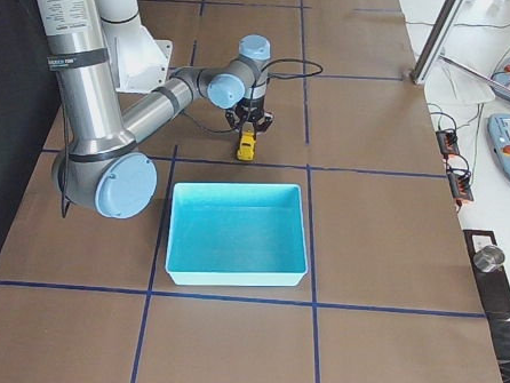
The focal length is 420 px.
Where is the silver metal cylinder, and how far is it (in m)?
(491, 257), 1.091 m
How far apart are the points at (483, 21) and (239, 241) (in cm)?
154.3
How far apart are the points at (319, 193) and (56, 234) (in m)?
0.721
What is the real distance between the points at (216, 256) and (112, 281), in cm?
26.3
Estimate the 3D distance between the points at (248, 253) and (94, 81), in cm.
60.0
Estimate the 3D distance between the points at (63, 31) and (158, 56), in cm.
85.1
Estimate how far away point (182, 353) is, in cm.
94.3
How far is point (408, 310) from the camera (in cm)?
100.1
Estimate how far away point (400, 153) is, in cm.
126.9
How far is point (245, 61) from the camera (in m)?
0.990
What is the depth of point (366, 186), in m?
1.200
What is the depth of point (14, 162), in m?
1.315
